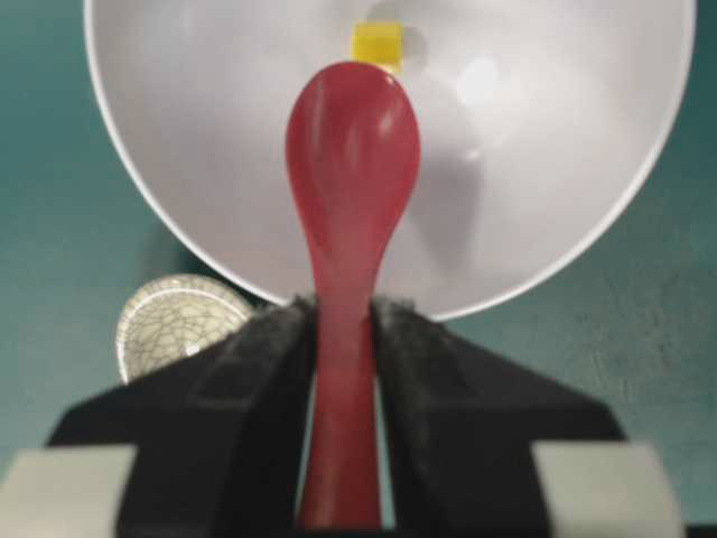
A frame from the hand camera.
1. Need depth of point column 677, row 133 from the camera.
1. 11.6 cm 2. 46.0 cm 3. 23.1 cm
3
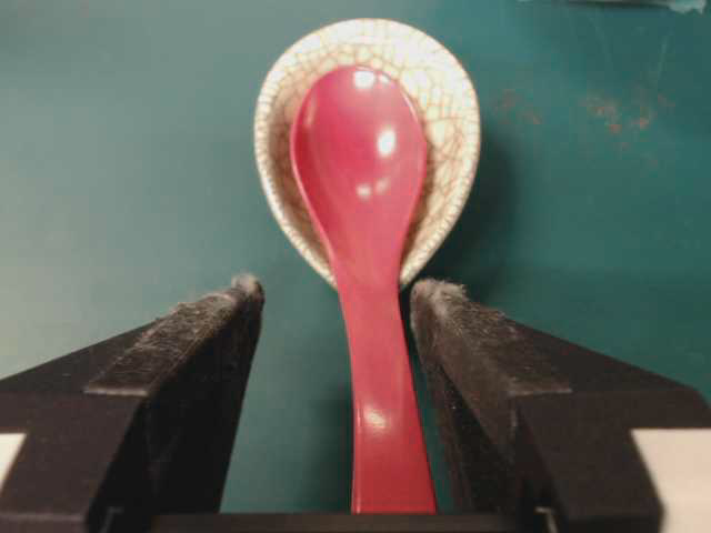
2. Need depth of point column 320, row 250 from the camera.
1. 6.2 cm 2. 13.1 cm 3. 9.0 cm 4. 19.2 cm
4
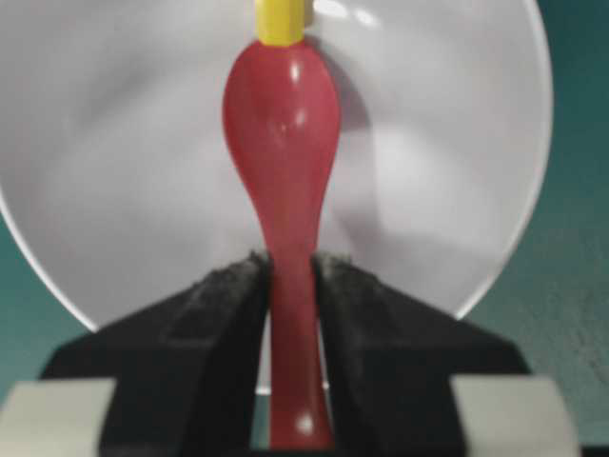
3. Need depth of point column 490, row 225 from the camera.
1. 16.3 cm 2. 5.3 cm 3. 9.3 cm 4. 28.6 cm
1
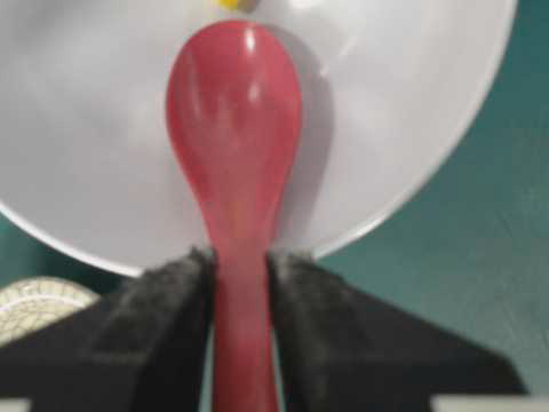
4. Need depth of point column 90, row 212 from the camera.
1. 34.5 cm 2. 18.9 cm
2
